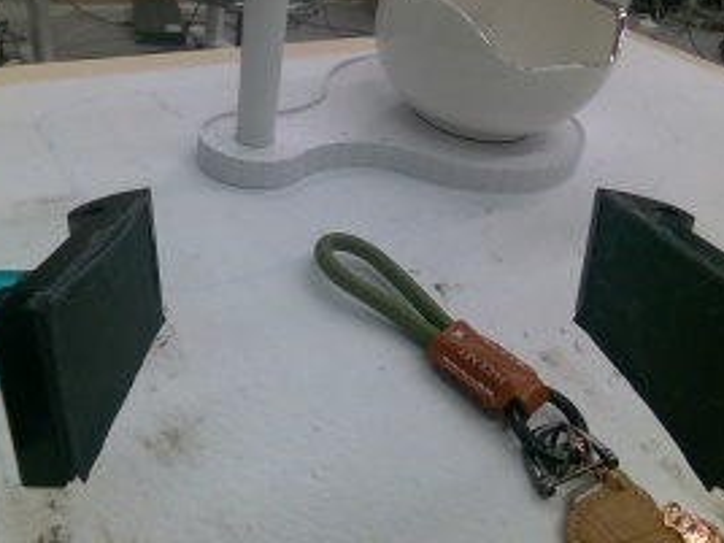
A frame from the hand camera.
Reading the photo right to left like a line of Arabic text, do you come to the keychain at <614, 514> before or after the photo's centre?
A) after
B) before
-> B
With y measured upward from the image's bottom edge, is the y of the keychain less than the y of the orange tag at <471, 360>?
A) yes
B) no
-> A
If the orange tag at <471, 360> drifted to the right in the image and the keychain didn't move, would the two get closer horizontally?
A) yes
B) no
-> A
